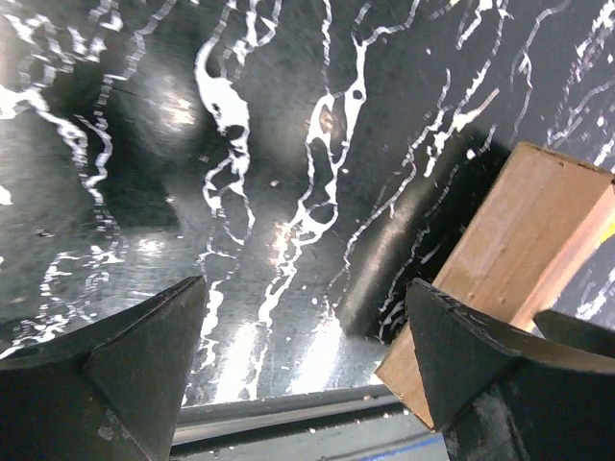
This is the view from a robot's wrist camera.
> Looking at this photo, what's the depth of the spot at (134, 350)?
A: 4 centimetres
B: 9 centimetres
C: 6 centimetres
B
> Distance of the spot at (483, 390) from the lens?
A: 3 centimetres
B: 2 centimetres
C: 5 centimetres
D: 8 centimetres
D
> Depth reading at the spot at (576, 95)?
A: 38 centimetres
B: 25 centimetres
C: 58 centimetres
D: 17 centimetres
B
> Check: the spot at (487, 170) nearer than 12 centimetres to camera?
A: Yes
B: No
B
